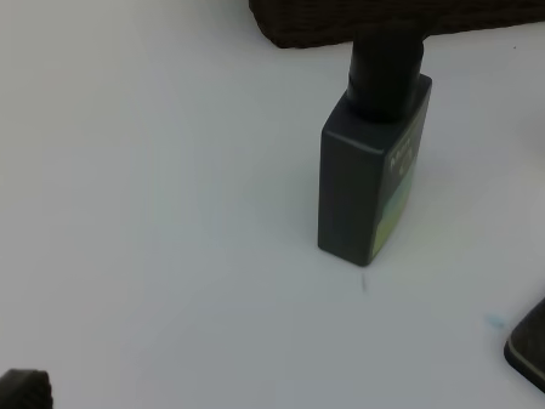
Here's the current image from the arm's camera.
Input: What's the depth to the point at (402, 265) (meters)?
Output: approximately 0.428 m
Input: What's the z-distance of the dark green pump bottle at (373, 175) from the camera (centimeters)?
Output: approximately 35.1 cm
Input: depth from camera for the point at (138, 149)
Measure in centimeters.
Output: approximately 48.4 cm
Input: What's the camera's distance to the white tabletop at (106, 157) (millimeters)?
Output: approximately 481 mm
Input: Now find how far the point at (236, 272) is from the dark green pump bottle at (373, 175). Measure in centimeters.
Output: approximately 11.6 cm
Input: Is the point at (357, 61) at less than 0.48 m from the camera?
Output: yes
